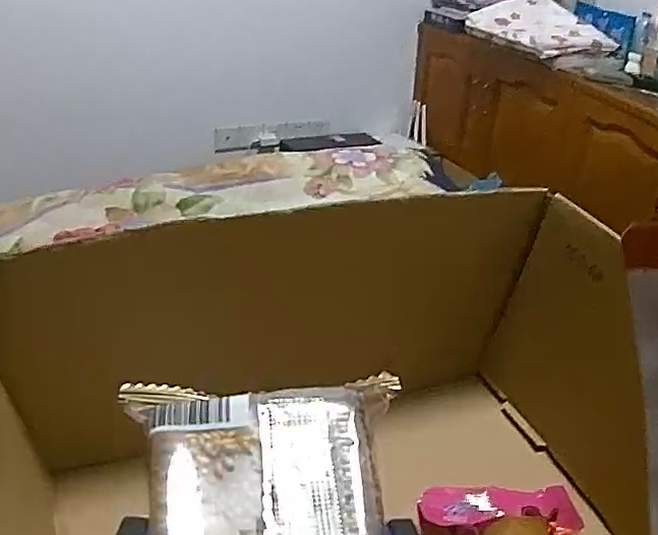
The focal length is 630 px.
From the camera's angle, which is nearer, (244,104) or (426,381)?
(426,381)

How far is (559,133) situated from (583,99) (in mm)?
139

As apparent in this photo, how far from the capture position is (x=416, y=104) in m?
2.31

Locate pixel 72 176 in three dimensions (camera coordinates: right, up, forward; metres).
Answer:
(-0.818, 0.317, 1.904)

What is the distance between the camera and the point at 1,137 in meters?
1.72

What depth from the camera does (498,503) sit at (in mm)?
272

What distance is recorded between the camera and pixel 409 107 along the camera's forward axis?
2.35 metres

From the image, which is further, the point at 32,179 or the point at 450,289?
the point at 32,179

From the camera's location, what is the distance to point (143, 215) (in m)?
1.15

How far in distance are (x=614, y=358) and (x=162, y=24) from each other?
1.83m

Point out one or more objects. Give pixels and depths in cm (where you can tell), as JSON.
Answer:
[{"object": "clear snack pack", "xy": [265, 473]}, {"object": "pink wrapped snack", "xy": [497, 506], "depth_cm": 27.0}, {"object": "open cardboard box", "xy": [235, 280], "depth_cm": 27.9}]

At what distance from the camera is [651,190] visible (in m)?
1.42

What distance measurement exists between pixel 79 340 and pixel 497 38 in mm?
1762

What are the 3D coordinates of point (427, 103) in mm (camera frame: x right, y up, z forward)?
(366, 610, 2241)

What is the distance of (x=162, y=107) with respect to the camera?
1935mm

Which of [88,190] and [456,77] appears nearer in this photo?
[88,190]

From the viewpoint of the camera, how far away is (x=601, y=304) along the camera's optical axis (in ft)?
0.98

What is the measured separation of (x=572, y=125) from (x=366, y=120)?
87.0 cm
